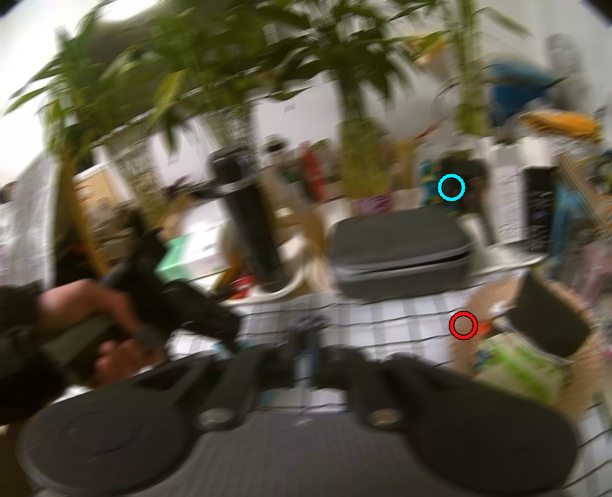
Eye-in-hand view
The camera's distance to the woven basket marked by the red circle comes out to 0.306 m.
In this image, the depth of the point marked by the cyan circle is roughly 0.436 m.
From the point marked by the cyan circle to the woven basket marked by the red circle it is 0.253 m.
